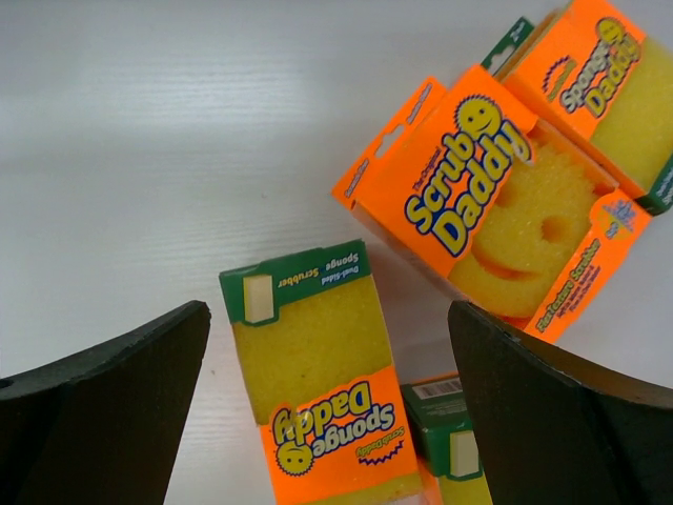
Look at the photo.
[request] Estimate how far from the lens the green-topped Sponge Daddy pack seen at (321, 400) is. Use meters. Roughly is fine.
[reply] Approximately 0.19 meters
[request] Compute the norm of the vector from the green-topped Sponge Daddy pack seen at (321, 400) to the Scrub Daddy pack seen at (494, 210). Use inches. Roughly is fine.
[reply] Approximately 5 inches
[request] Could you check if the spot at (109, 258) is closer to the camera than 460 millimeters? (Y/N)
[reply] Y
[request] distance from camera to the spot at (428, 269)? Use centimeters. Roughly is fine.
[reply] Approximately 23 centimeters
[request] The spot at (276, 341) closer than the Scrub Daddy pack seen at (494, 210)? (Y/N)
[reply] Y
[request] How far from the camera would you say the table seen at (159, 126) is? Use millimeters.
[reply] Approximately 258 millimeters
